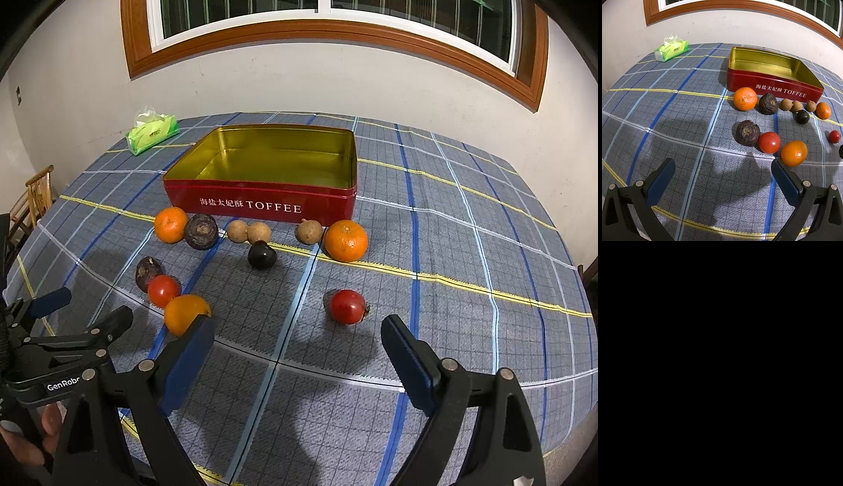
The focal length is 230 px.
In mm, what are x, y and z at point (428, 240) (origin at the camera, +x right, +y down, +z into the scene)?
(150, -16, 237)

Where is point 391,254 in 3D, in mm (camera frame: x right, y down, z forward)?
(96, 1, 224)

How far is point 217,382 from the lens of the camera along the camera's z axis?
0.488ft

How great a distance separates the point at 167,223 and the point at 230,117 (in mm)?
452

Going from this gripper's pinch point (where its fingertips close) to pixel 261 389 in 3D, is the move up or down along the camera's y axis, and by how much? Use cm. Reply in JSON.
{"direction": "down", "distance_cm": 6.4}

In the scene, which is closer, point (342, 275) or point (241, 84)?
point (342, 275)

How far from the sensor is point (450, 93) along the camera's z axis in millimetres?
451

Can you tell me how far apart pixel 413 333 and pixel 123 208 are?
1.396 ft

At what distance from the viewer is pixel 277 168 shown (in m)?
0.327

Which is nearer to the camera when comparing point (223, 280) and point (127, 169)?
point (223, 280)

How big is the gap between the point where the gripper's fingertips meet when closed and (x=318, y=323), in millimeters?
58

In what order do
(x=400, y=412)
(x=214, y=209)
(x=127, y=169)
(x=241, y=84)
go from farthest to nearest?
(x=241, y=84) > (x=127, y=169) > (x=214, y=209) > (x=400, y=412)

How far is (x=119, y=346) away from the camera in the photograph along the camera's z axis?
0.516 feet

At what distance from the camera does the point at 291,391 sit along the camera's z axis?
0.147m

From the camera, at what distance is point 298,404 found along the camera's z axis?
141 millimetres

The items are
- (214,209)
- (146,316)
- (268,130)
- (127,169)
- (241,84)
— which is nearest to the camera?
(146,316)

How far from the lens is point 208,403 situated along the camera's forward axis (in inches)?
5.40

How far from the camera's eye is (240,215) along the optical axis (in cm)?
25.7

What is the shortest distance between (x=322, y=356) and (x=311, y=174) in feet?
0.798

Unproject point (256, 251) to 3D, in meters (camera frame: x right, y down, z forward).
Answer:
(-0.037, -0.002, 0.205)

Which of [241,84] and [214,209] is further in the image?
[241,84]

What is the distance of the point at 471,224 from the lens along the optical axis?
25.8cm

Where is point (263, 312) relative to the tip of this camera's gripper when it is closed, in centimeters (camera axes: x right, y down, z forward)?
(-3.0, 1.3, 5.7)

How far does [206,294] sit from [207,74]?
2.535ft

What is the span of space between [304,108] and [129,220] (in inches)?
23.72

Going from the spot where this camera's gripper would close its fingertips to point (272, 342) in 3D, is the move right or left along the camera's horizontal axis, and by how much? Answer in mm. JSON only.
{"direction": "left", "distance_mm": 21}

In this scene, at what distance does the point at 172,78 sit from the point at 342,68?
0.603 m
